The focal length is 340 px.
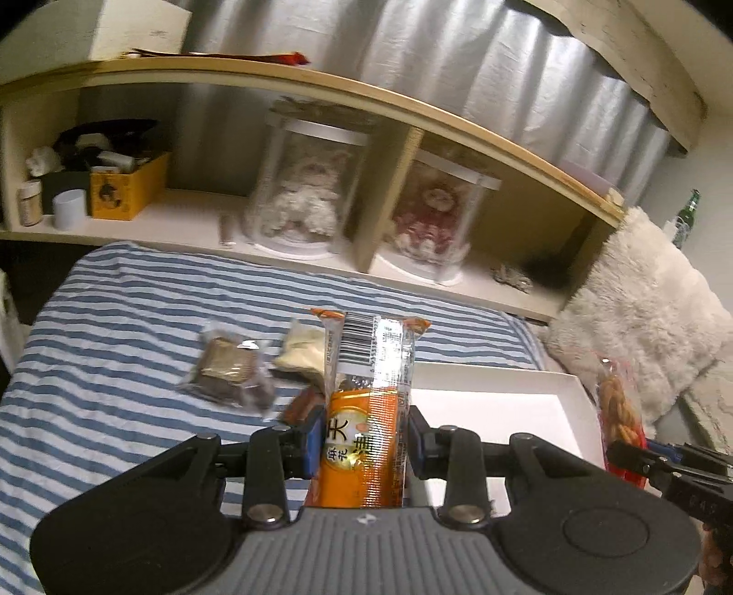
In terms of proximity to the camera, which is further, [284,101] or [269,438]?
[284,101]

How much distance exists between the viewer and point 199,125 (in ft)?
1.894

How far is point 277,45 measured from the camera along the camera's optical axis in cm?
50.4

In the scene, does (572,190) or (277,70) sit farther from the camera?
(572,190)

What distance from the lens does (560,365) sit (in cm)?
61.4

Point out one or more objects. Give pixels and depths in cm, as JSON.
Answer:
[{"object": "low wooden shelf", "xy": [320, 87], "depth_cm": 35.0}, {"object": "fluffy white cushion", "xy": [641, 312], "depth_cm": 47.9}, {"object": "grey pleated curtain", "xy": [457, 60], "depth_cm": 56.5}]

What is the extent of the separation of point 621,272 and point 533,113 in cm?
45.8

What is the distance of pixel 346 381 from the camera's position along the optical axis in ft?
0.433

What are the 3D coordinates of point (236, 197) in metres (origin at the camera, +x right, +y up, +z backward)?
(-0.271, 0.287, -0.645)

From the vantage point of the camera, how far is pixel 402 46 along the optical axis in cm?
53.5

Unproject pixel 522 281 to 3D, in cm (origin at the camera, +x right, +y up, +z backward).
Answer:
(35.5, 11.9, -71.4)

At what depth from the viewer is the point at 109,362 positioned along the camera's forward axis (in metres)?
0.288

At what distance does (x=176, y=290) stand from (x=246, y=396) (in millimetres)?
193

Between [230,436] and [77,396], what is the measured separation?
0.555 feet

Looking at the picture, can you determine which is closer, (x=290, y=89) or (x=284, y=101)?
(x=290, y=89)

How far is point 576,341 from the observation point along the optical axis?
1.893 ft

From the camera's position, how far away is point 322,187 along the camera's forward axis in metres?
0.500

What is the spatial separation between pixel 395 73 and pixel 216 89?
385mm
